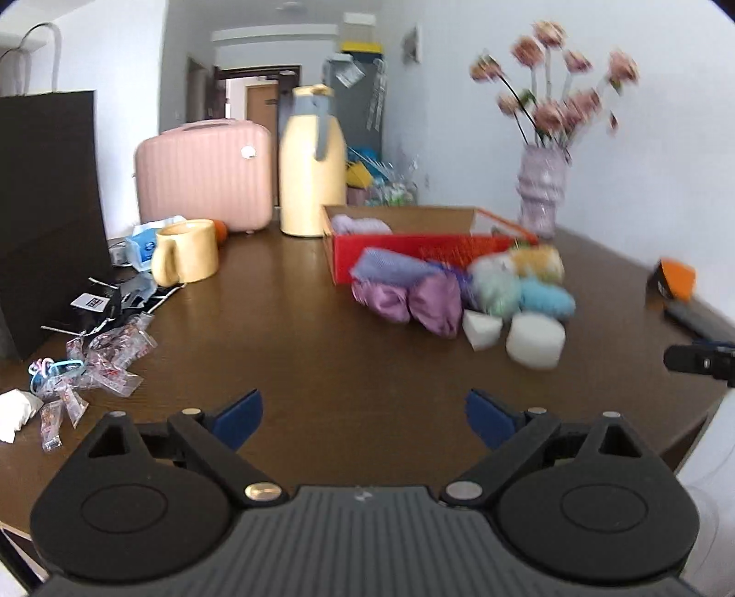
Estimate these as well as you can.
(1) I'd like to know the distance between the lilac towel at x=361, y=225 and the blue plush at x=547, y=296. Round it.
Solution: 35cm
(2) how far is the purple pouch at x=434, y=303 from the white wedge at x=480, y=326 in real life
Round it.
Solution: 5cm
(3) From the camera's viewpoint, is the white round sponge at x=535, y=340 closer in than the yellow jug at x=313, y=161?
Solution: yes
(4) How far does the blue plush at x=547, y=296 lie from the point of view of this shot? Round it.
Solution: 38cm
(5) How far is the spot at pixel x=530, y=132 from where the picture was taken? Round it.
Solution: 109cm
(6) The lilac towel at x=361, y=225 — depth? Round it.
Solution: 61cm
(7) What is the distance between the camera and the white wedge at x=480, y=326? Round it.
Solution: 34cm
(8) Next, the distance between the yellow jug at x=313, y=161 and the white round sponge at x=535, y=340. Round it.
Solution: 51cm
